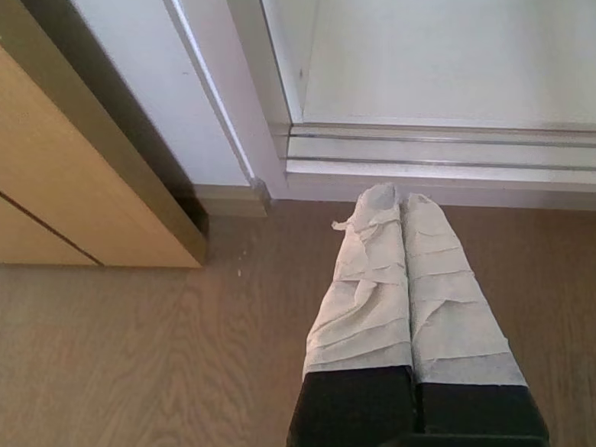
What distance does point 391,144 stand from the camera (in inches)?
30.23

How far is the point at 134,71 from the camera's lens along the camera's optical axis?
54.0 centimetres

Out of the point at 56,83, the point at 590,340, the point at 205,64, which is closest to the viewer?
the point at 56,83

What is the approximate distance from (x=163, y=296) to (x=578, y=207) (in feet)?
2.178

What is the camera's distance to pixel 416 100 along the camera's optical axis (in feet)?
2.615

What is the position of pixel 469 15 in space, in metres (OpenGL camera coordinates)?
(0.306, 0.370, -0.858)

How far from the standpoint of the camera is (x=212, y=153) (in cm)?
68.4

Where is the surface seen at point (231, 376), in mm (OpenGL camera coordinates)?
(-91, -217, -722)

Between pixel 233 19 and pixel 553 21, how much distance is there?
63.7 centimetres

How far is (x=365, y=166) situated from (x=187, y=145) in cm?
26.3

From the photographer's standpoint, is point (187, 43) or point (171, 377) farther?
point (171, 377)

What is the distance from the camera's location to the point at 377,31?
86.9 centimetres

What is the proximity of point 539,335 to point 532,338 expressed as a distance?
11mm

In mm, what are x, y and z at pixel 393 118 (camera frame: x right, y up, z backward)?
(155, 169, -788)

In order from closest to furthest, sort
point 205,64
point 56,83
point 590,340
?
point 56,83, point 205,64, point 590,340

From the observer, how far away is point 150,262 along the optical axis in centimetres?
76.8

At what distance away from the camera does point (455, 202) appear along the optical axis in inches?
30.64

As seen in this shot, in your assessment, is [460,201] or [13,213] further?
[460,201]

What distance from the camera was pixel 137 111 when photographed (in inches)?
23.85

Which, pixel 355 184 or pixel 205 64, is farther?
pixel 355 184

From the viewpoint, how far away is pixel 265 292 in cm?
77.0

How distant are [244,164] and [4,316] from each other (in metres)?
0.447

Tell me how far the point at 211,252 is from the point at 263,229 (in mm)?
90
